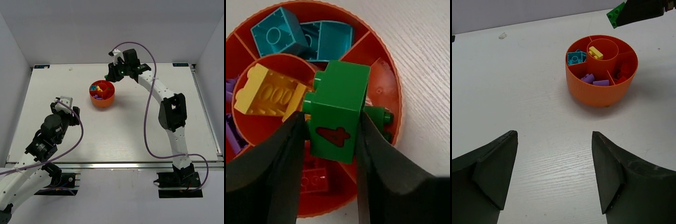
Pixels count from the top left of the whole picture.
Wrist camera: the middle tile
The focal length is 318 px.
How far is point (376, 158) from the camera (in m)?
0.091
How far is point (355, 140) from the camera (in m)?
0.134
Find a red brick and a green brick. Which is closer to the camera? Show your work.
Red brick: pixel (313, 178), depth ≈ 22.7 cm
Green brick: pixel (338, 110), depth ≈ 12.7 cm
Comparison: 12.7 < 22.7
Closer: green brick
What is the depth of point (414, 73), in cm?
29.4
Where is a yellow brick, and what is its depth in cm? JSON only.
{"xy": [269, 94], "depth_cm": 20.5}
